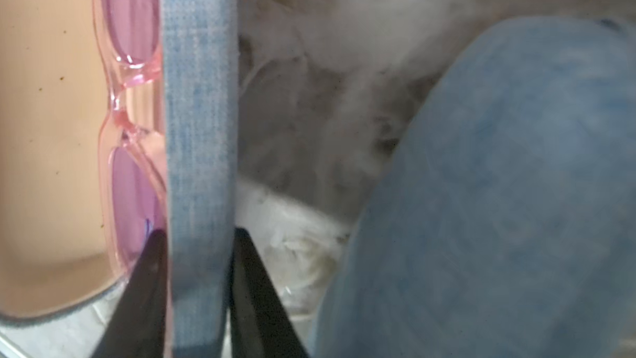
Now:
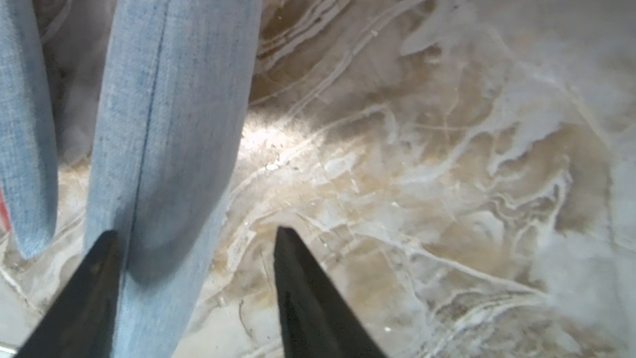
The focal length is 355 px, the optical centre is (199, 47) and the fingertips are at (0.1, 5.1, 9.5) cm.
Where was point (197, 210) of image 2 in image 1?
out of view
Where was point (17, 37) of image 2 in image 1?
[228, 181]
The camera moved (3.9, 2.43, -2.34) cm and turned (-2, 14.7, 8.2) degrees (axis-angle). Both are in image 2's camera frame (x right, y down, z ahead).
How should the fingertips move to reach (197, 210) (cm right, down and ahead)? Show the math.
Match in image 1: out of view, so can't triangulate
Depth by eye ≈ 9.4 cm
Right of the camera ≈ 0.0 cm
Down from the camera ≈ 4.0 cm
From the fingertips = (right, down, depth) − fingertips = (0.0, 4.0, 9.4) − (0.1, 5.1, 9.5) = (-0.1, -1.1, -0.1) cm
Between the fingers? maybe
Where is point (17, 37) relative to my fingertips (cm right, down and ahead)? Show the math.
Match in image 1: (228, 181)
Lens distortion: small
With the camera's turn undone = (228, 181) rotated by (2, -14.7, -8.2) degrees = (155, 169)
Disparity in x = 155 − 17 = 138 px
Pixels from centre = 155 − 199 = -44 px
Depth = (focal length × move right − pixels from centre × move ahead) ÷ disparity = (355 × 3.9 − (-44) × (-2.34)) ÷ 138 = (1384.5 − 102.96) ÷ 138 = 1281.54 ÷ 138 = 9.3 cm
Right of the camera = (x − centre x) × depth ÷ focal length = (17 − 199) × 9.3 ÷ 355 = -4.8 cm
Down from the camera = (y − centre y) × depth ÷ focal length = (37 − 47) × 9.3 ÷ 355 = -0.3 cm
From the fingertips = (right, down, depth) − fingertips = (-4.8, -0.3, 9.3) − (0.1, 5.1, 9.5) = (-4.9, -5.4, -0.2) cm
Between the fingers? no
